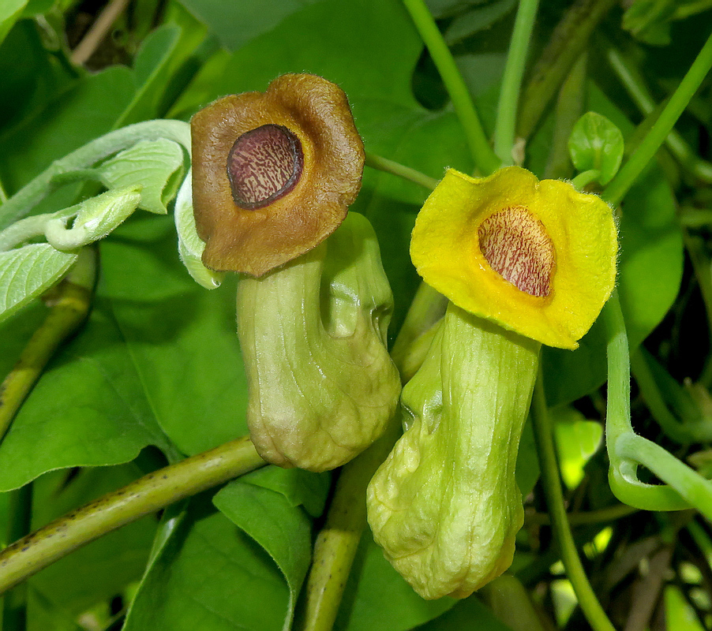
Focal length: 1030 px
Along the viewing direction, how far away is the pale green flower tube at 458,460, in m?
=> 0.122
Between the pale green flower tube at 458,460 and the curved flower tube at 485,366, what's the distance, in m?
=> 0.012
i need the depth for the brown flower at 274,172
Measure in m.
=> 0.127
